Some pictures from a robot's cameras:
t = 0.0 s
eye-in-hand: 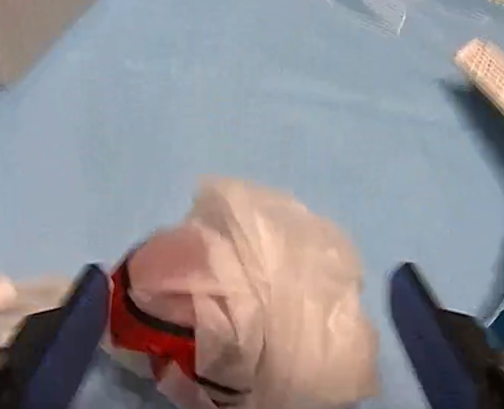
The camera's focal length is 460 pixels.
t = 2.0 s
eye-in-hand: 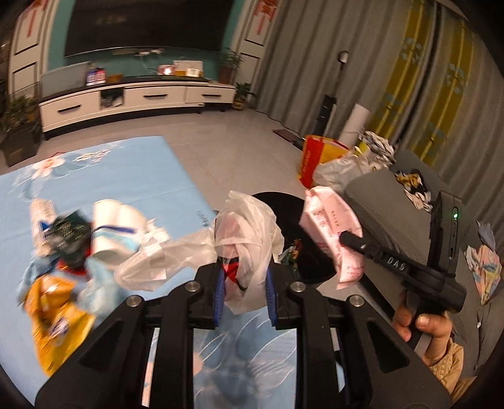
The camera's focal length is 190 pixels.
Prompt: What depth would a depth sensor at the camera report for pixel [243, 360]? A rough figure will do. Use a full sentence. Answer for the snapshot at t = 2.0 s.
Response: As far as I can tell, pixel [243, 360] is 18 cm from the camera.

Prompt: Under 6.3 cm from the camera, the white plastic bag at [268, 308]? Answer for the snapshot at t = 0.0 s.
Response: No

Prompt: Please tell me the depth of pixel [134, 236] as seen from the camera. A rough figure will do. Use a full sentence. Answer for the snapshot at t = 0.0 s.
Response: As far as I can tell, pixel [134, 236] is 18 cm from the camera.

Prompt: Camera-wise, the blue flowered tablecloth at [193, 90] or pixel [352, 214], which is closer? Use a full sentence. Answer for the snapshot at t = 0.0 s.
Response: Comparing the blue flowered tablecloth at [193, 90] with pixel [352, 214], the nearer to the camera is pixel [352, 214].

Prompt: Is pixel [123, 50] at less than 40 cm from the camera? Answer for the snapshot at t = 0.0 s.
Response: Yes

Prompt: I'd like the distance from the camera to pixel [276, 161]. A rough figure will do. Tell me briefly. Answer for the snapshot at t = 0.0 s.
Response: The camera sees pixel [276, 161] at a depth of 21 cm.

